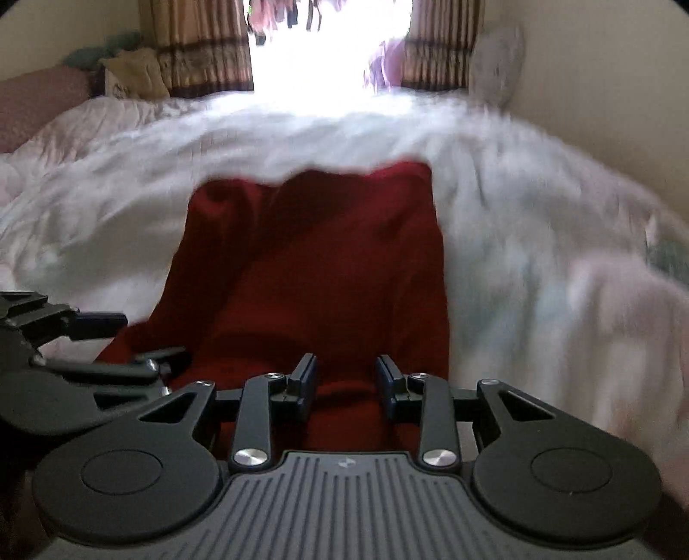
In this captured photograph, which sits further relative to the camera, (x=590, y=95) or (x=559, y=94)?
(x=559, y=94)

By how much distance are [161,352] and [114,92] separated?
189.4 centimetres

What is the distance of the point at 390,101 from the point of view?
1.110m

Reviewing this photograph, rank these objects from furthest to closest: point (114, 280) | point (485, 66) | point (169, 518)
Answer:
1. point (485, 66)
2. point (114, 280)
3. point (169, 518)

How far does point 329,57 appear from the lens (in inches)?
82.94

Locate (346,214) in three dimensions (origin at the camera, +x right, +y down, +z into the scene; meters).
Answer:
(-0.003, -0.058, 0.237)

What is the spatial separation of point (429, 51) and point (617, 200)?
1.814m

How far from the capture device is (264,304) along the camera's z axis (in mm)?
191

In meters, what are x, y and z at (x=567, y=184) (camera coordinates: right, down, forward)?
(0.364, -0.182, 0.429)

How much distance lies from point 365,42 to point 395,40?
506mm

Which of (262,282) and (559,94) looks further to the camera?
(559,94)

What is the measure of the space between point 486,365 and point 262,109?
1.061m

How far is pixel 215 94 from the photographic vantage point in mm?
1560

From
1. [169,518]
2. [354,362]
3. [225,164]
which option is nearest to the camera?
[169,518]

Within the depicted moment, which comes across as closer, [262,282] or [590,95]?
[262,282]

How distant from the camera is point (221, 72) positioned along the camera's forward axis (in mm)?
1494

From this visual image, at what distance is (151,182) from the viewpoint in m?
0.456

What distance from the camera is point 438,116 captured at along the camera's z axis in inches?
34.67

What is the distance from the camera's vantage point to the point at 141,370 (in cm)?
12.6

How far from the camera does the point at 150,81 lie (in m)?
1.297

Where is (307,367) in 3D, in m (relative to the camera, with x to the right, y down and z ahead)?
(-0.016, 0.028, 0.118)

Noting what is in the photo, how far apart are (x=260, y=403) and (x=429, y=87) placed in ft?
7.258

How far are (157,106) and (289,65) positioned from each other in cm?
137.1
